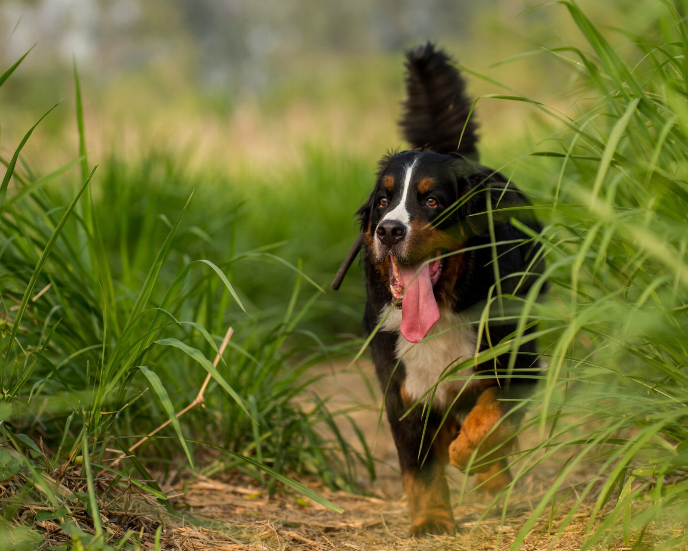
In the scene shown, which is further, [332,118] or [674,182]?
[332,118]

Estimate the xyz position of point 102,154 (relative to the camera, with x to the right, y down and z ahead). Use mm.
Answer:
(-1840, -918, 9992)

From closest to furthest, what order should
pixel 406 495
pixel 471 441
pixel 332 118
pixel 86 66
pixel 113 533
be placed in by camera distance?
1. pixel 113 533
2. pixel 471 441
3. pixel 406 495
4. pixel 332 118
5. pixel 86 66

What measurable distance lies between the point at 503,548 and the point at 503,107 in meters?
32.3

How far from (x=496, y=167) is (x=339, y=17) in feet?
170

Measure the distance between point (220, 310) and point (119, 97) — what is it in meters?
29.0

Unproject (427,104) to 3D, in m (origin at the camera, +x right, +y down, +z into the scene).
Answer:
(0.42, -0.85, 6.56)

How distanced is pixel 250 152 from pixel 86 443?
14281mm

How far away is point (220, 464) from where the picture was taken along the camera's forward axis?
578 cm

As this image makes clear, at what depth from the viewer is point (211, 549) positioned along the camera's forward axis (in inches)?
160

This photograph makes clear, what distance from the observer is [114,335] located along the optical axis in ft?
18.1

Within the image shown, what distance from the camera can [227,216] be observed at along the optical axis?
8.33 metres

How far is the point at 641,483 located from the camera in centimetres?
436

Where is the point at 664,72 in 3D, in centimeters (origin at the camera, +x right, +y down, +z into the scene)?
(90, -57, 370)

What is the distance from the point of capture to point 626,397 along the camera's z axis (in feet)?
11.2

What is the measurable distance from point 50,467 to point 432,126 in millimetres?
3354

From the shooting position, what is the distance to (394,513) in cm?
553

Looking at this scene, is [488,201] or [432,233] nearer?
[488,201]

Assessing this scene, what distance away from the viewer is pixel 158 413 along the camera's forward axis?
5582 millimetres

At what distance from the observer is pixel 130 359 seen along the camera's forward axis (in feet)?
12.8

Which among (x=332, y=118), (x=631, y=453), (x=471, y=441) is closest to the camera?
(x=631, y=453)

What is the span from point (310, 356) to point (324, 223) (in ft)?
13.1

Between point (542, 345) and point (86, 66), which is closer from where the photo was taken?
point (542, 345)
